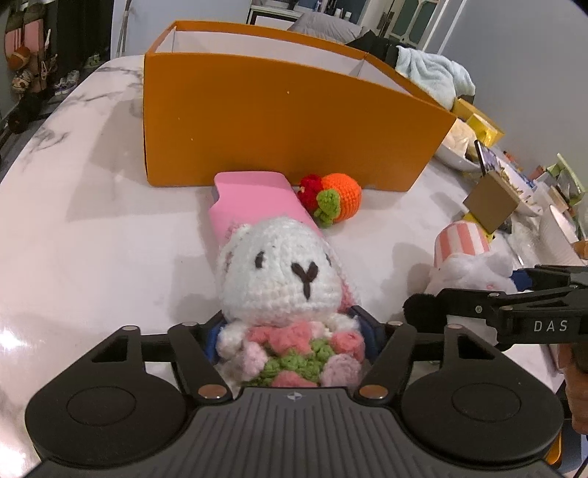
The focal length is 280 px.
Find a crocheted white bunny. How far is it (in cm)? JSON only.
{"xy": [280, 274], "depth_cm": 10.8}
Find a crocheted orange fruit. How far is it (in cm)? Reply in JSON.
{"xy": [348, 188], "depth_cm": 22.0}
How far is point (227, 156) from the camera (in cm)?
21.0
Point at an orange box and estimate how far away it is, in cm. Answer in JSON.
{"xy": [235, 97], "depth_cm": 17.0}
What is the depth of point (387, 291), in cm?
21.5
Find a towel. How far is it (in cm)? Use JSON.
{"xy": [444, 78], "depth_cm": 63.7}
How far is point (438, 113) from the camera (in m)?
0.222
